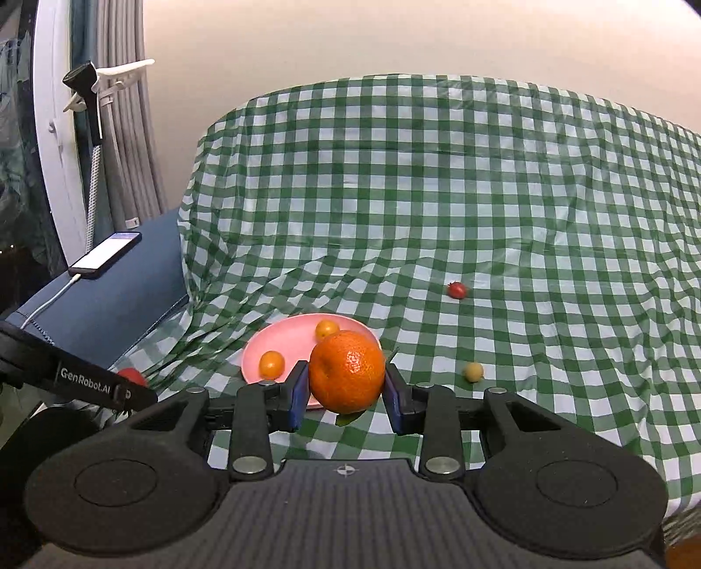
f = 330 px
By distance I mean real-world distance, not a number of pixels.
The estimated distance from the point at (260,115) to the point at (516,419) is 34.1 inches.
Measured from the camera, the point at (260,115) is 29.0 inches away.
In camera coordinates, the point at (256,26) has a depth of 28.9 inches.
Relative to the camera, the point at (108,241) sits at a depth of 19.5 inches.
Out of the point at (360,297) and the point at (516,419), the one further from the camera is the point at (360,297).
